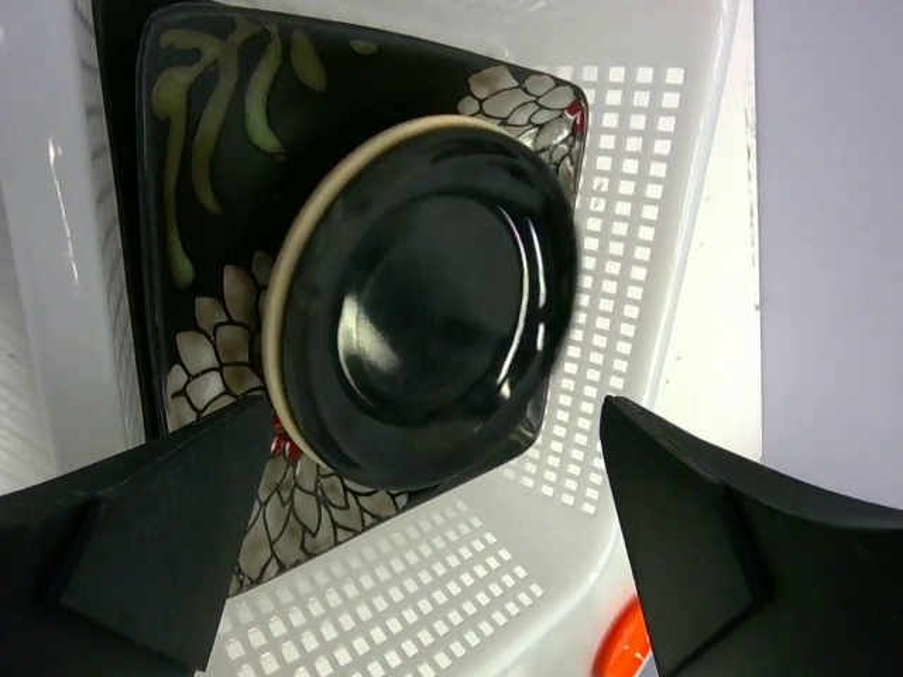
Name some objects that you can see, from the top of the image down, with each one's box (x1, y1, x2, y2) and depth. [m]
- white plastic basket: [0, 0, 735, 677]; 0.309 m
- black floral square plate: [137, 4, 587, 592]; 0.153 m
- black round plate: [281, 117, 577, 489]; 0.210 m
- orange plastic object: [593, 599, 652, 677]; 0.711 m

